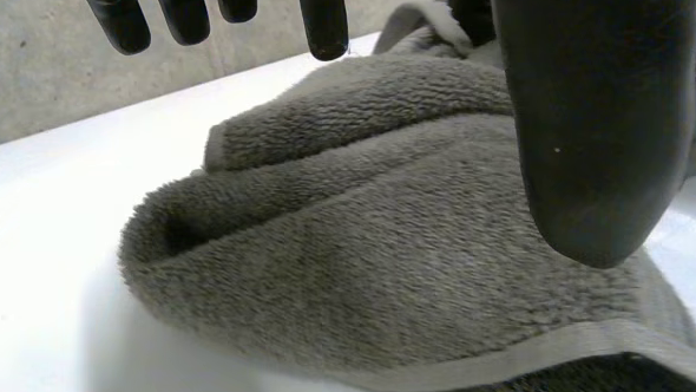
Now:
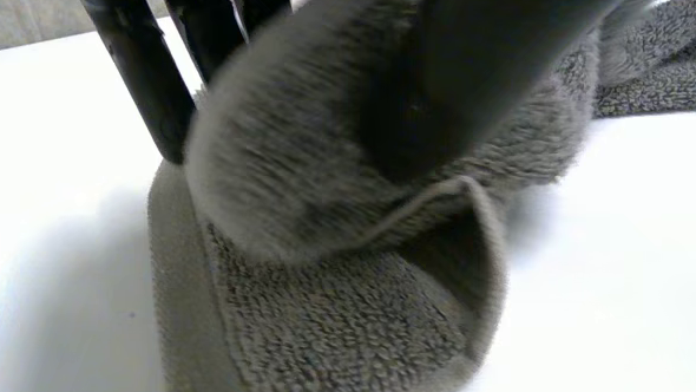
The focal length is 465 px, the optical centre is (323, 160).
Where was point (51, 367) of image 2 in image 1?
[305, 388]
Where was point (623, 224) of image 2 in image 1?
out of view
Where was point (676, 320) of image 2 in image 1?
out of view
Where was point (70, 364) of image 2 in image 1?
[319, 387]
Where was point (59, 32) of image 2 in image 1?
[238, 67]
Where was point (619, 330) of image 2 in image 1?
out of view
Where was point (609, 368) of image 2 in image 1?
out of view
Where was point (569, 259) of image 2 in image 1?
out of view
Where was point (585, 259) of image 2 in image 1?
out of view
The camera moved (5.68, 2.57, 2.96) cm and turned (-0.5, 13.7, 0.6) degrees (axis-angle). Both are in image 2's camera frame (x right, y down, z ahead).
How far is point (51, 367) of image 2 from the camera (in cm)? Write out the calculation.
In image 1: (305, 388)
Lens distortion: small
With the camera's turn undone = (305, 388) rotated by (0.5, -13.7, -0.6) degrees = (193, 392)
Shift in x = 193 − 51 = 142 px
Pixels from centre = 193 − 323 = -130 px
Depth = (focal length × move right − pixels from centre × move ahead) / shift = (465 × 5.68 − (-130) × 2.96) / 142 = (2641.2 − (-384.8)) / 142 = 3026 / 142 = 21.3 cm
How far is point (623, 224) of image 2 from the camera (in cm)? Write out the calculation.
In image 1: out of view, so can't triangulate
Depth by eye ≈ 26.6 cm
